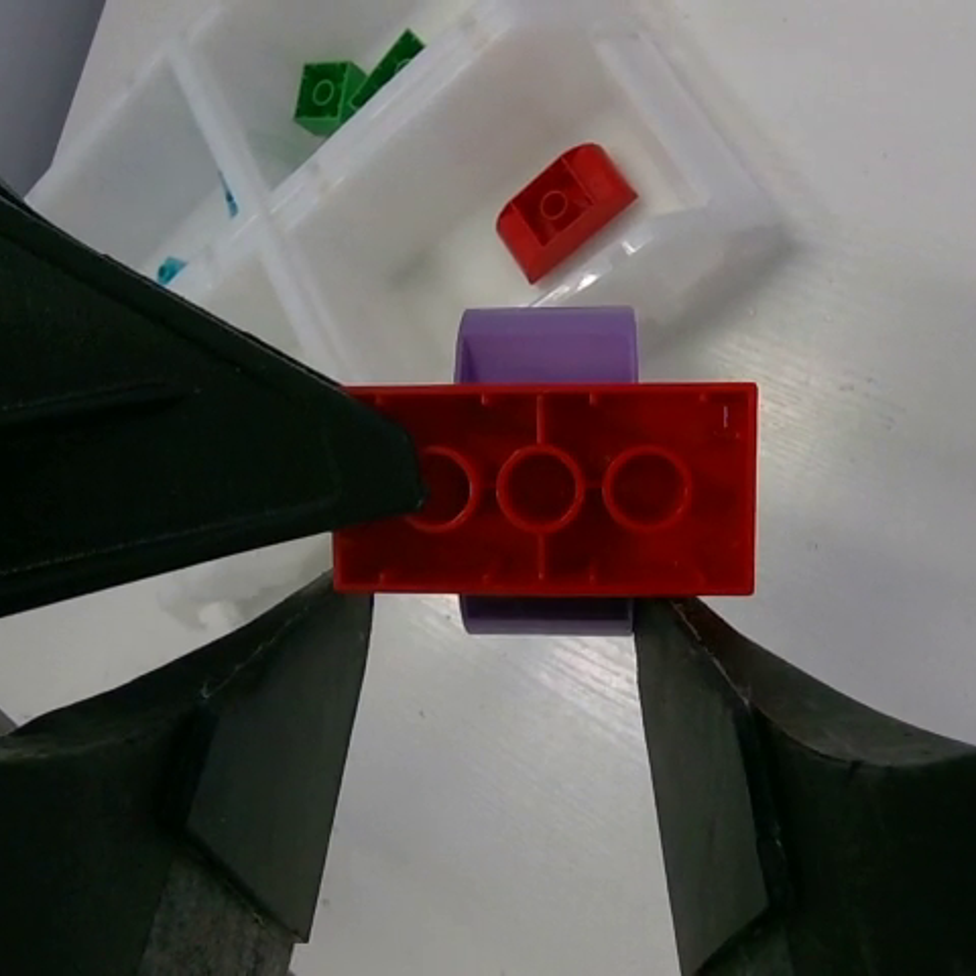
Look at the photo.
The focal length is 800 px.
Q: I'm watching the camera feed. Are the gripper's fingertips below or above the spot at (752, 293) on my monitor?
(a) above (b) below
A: b
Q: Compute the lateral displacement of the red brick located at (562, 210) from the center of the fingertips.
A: Right by 1.8 centimeters.
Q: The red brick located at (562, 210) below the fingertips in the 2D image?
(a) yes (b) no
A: b
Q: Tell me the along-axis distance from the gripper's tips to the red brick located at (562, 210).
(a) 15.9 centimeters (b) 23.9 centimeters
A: b
